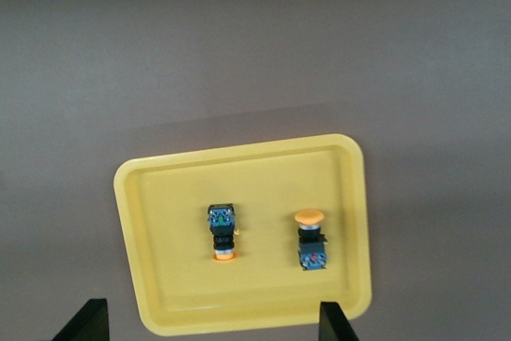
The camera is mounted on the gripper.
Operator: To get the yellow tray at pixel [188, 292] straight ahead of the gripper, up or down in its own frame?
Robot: down
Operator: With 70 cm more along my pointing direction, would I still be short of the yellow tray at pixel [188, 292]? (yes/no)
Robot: no
